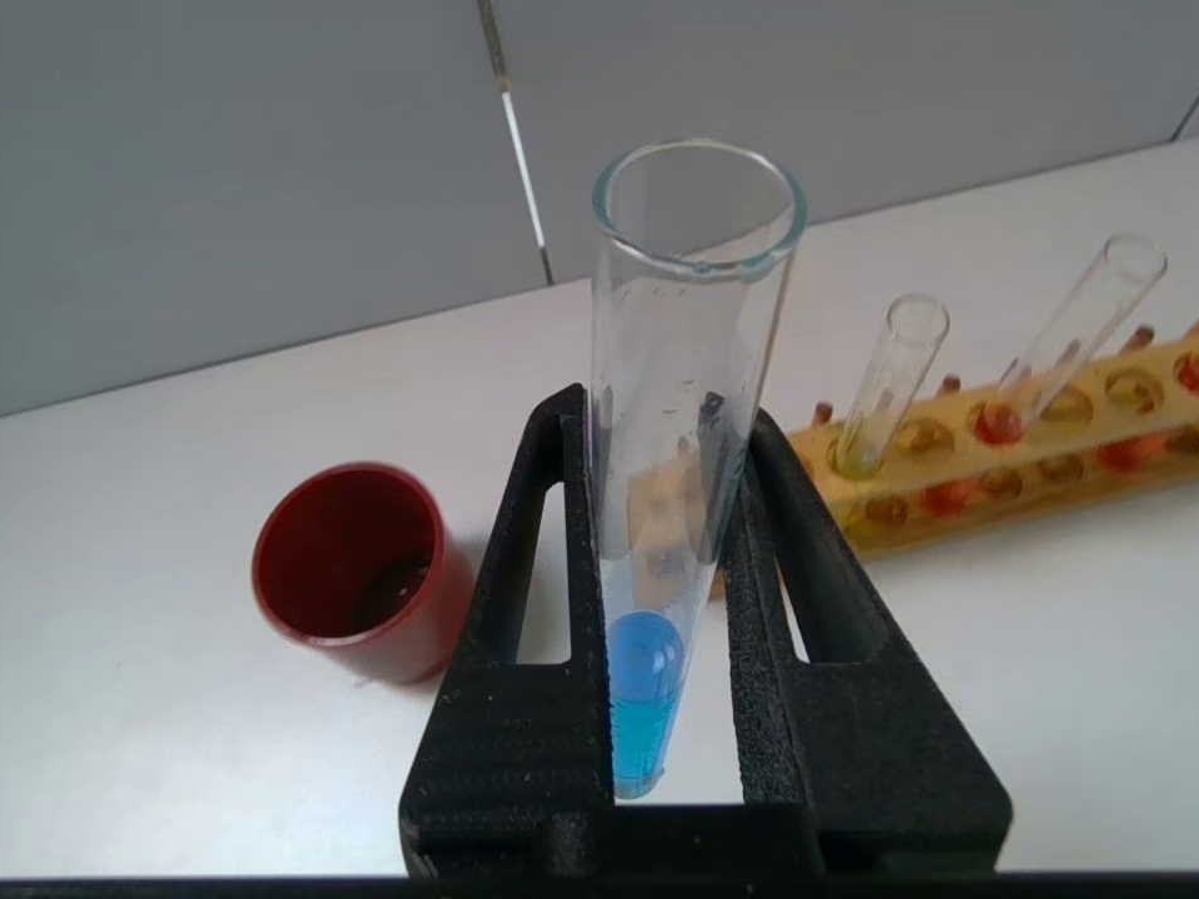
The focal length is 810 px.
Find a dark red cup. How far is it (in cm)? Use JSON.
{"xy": [361, 566], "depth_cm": 40.1}
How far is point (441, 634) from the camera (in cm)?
35.7
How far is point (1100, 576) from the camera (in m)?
0.381
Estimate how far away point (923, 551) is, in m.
0.397
